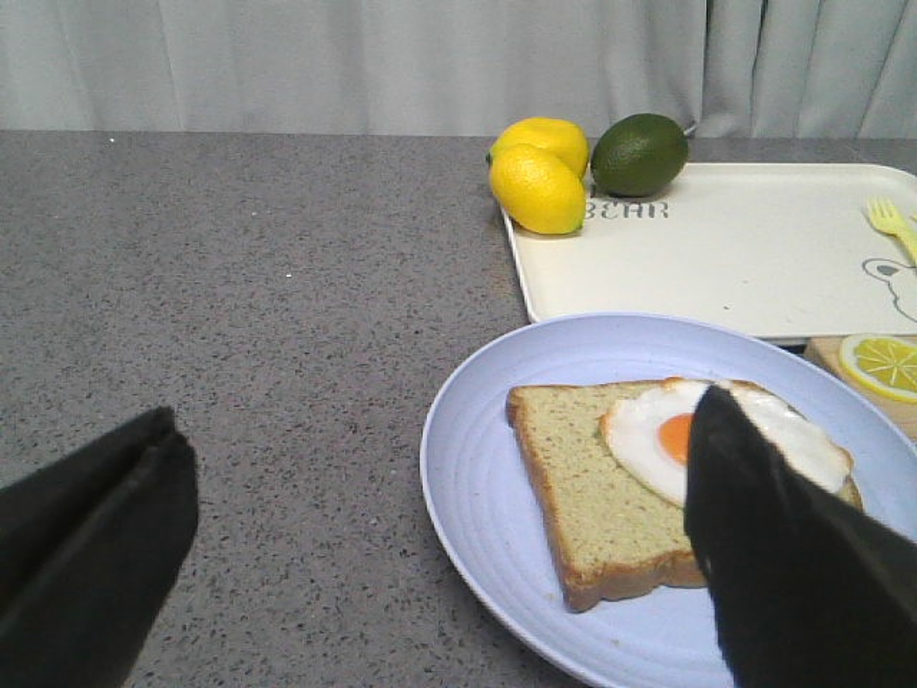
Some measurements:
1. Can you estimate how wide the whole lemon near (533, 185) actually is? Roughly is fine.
0.05 m
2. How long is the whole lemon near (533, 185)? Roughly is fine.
0.08 m
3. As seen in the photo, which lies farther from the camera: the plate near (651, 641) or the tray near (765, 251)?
The tray
